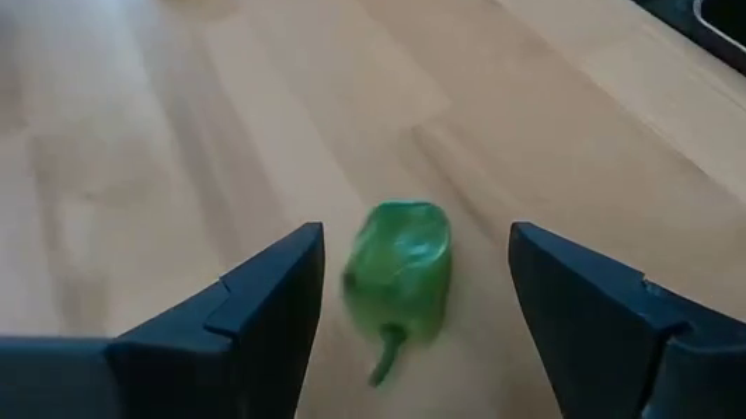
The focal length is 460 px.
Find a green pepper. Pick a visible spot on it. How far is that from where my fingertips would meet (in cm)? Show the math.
Where the fingertips would meet: pixel (421, 251), depth ≈ 11.0 cm
Green pepper: pixel (396, 279), depth ≈ 10.6 cm
Ahead = object depth - fingertip depth = 10.6 - 11.0 = -0.4 cm
Right of the fingertips ≈ -0.6 cm
Down from the fingertips ≈ 0.6 cm
Straight-line distance = sqrt(ahead^2 + right^2 + down^2) = sqrt((-0.4)^2 + (-0.6)^2 + 0.6^2) = 0.9 cm
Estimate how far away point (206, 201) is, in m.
0.150
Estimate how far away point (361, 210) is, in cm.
14.3
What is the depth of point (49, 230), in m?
0.150
